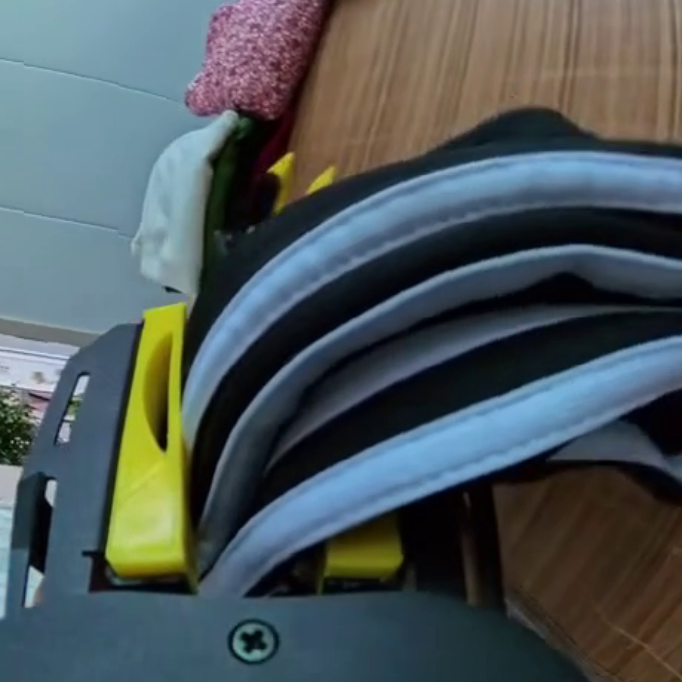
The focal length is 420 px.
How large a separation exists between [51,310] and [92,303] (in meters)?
0.218

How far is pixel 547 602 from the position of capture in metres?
0.304

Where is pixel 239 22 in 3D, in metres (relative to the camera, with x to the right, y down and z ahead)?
(-0.214, -0.781, 0.820)

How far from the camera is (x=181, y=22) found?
56.35 inches

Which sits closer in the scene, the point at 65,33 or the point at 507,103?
the point at 507,103

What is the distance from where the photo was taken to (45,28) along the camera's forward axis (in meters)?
1.138

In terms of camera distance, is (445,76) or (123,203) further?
(123,203)

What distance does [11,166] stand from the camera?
1326mm

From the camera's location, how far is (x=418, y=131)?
1.816ft

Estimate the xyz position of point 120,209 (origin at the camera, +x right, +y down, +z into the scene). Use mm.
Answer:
(-992, -608, 1660)

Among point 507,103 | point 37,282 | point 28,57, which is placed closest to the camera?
point 507,103

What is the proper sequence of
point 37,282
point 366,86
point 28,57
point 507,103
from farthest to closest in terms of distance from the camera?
point 37,282, point 28,57, point 366,86, point 507,103

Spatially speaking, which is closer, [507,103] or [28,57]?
[507,103]

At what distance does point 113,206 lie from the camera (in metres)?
1.638

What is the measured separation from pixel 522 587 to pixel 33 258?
6.838 ft

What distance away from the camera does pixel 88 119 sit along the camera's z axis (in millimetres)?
1419

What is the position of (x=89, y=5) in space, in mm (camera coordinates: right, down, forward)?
(-992, -1448, 1188)

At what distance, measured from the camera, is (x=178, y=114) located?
1.606 m

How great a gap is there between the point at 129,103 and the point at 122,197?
0.438 m

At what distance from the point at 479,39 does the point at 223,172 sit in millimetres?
598

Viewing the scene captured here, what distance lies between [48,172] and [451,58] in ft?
5.706

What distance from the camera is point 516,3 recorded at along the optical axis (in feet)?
1.352

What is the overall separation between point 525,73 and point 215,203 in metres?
0.673
